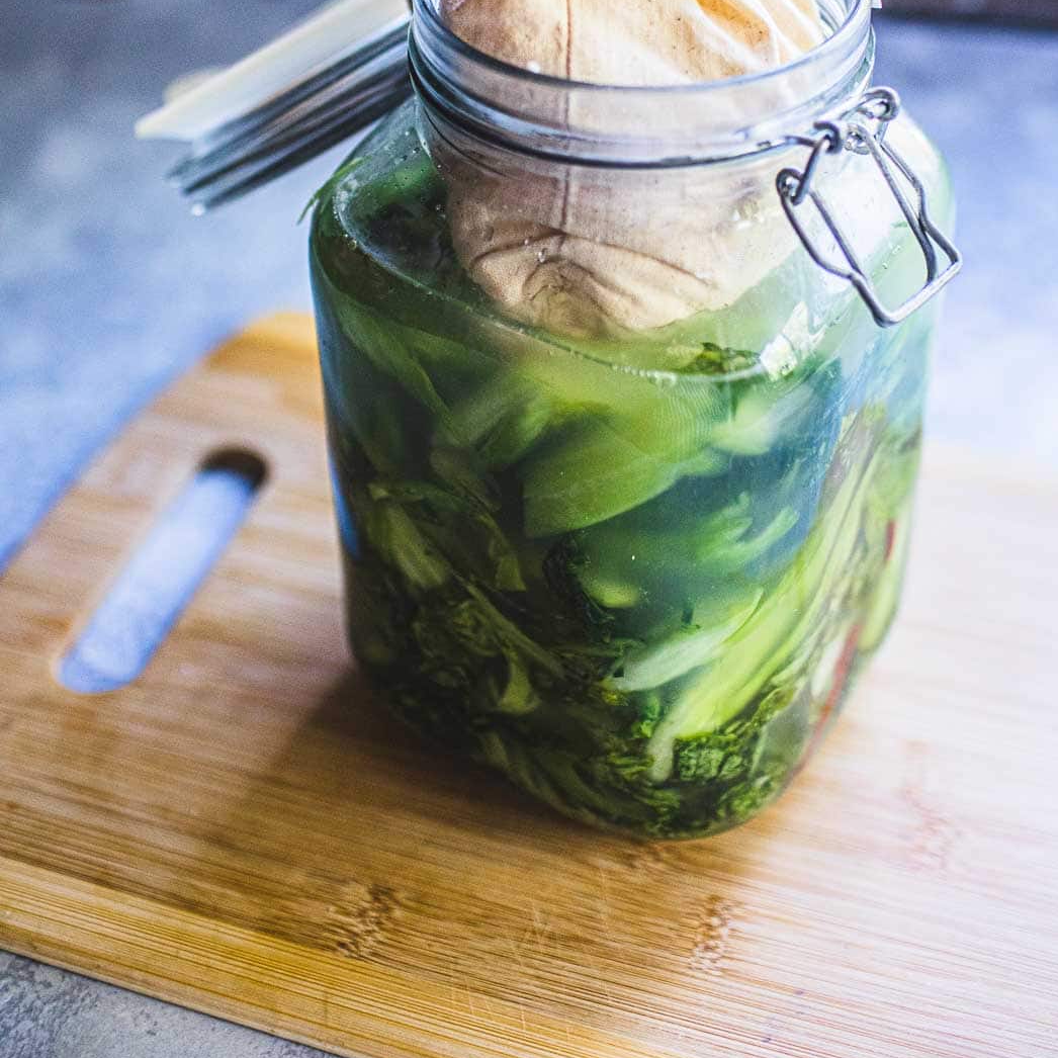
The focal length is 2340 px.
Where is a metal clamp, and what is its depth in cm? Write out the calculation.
Position in the image: (896, 178)
Edges: (833, 118), (914, 311)
Span in the image = √((914 − 833)² + (311 − 118)²) = 209 px
True span ≈ 4.7 cm
Depth = focal length × true span ÷ span in the image = 2340 × 4.7 ÷ 209 = 52.6 cm
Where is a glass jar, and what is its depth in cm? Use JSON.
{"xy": [646, 453], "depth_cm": 51.1}
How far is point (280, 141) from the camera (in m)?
0.59
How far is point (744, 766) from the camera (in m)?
0.57
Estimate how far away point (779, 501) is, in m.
0.53
